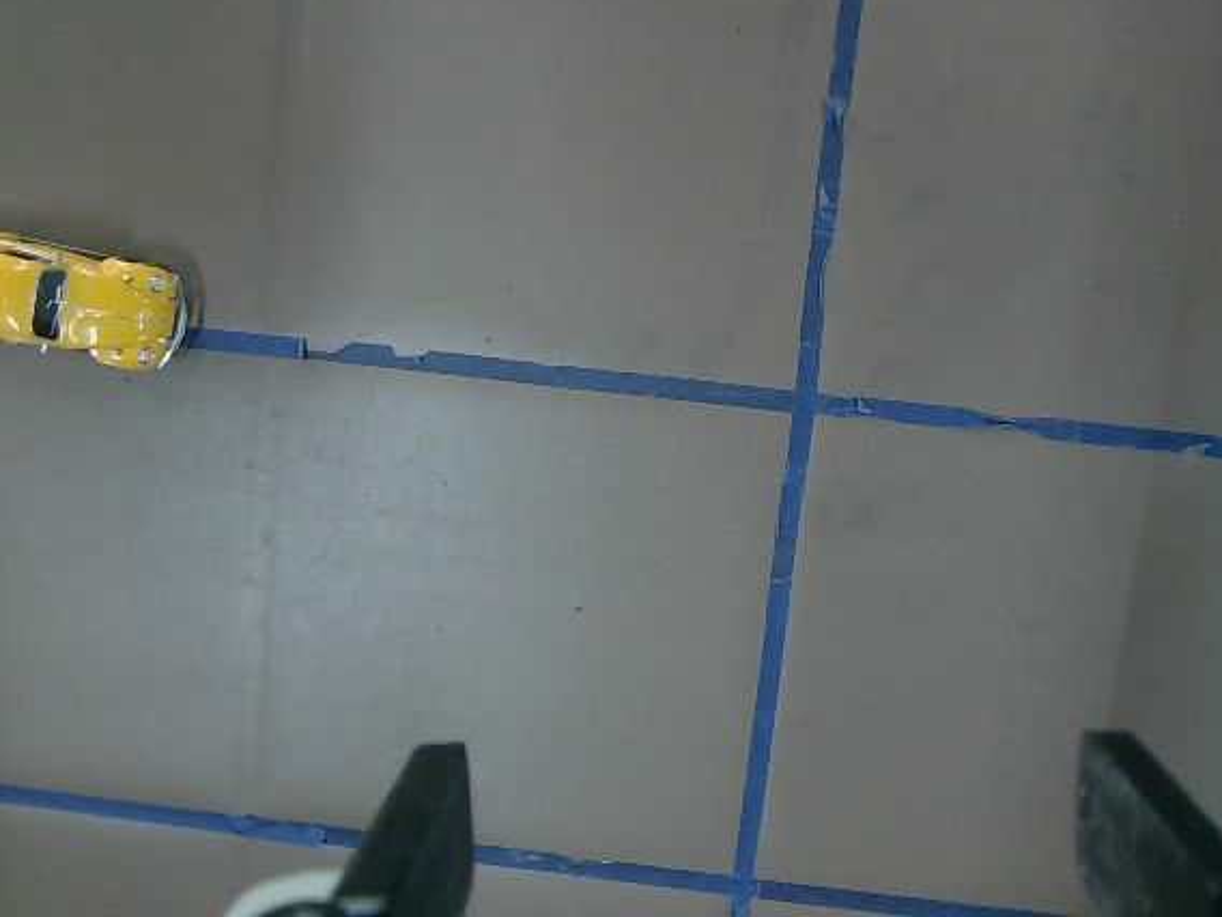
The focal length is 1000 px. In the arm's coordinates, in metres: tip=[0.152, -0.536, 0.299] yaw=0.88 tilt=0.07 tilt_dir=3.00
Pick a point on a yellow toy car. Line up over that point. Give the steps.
Yellow toy car: pixel (112, 308)
Going straight down, the gripper lands at: (744, 488)
Error right in the image: about -0.270 m
Error up in the image: about 0.090 m
Image right, in the arm's axes = (cos(yaw), sin(yaw)) = (cos(0.88), sin(0.88)) = (0.637, 0.771)
Image up, in the arm's axes = (-sin(yaw), cos(yaw)) = (-0.771, 0.637)
Move = error right * image right + error up * image up = -0.270 * (0.637, 0.771) + 0.090 * (-0.771, 0.637) = (-0.241, -0.151) m
New position = tip + move = (0.152, -0.536) + (-0.241, -0.151) = (-0.089, -0.687) m
Length of the move = sqrt((-0.241)^2 + (-0.151)^2) = 0.284 m
Lined up to begin with (within 0.02 m)? 0.284 >= 0.02, so no
